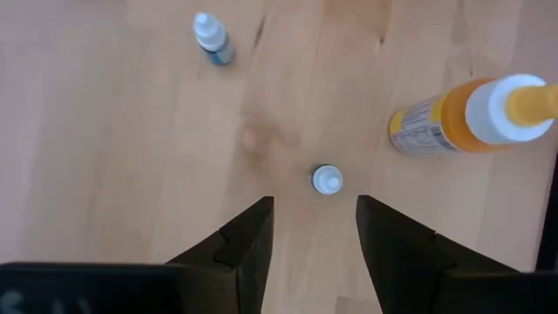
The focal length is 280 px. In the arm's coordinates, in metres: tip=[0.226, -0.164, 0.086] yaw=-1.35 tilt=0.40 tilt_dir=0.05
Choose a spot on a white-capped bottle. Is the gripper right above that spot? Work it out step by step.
White-capped bottle: pixel (327, 180)
Where the gripper would land: (287, 192)
Error right in the picture ≈ 0.022 m
Error up in the picture ≈ 0.009 m
Picture right, in the arm's axes = (cos(yaw), sin(yaw)) = (cos(-1.35), sin(-1.35)) = (0.219, -0.976)
Picture up, in the arm's axes = (-sin(yaw), cos(yaw)) = (0.976, 0.219)
Move = error right × picture right + error up × picture up = 0.022 × (0.219, -0.976) + 0.009 × (0.976, 0.219) = (0.014, -0.020) m
Target = tip + move = (0.226, -0.164) + (0.014, -0.020) = (0.240, -0.184) m
Length of the move = √(0.014² + (-0.020)²) = 0.024 m
Lined up (within 0.02 m)? 0.024 ≥ 0.02, so no
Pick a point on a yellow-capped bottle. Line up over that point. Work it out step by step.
Yellow-capped bottle: pixel (466, 115)
Where the gripper would land: (287, 192)
Error right in the picture ≈ 0.074 m
Error up in the picture ≈ 0.039 m
Picture right, in the arm's axes = (cos(yaw), sin(yaw)) = (cos(-1.35), sin(-1.35)) = (0.219, -0.976)
Picture up, in the arm's axes = (-sin(yaw), cos(yaw)) = (0.976, 0.219)
Move = error right × picture right + error up × picture up = 0.074 × (0.219, -0.976) + 0.039 × (0.976, 0.219) = (0.054, -0.064) m
Target = tip + move = (0.226, -0.164) + (0.054, -0.064) = (0.280, -0.228) m
Length of the move = √(0.054² + (-0.064)²) = 0.084 m
Lined up before the move (within 0.02 m)? 0.084 ≥ 0.02, so no
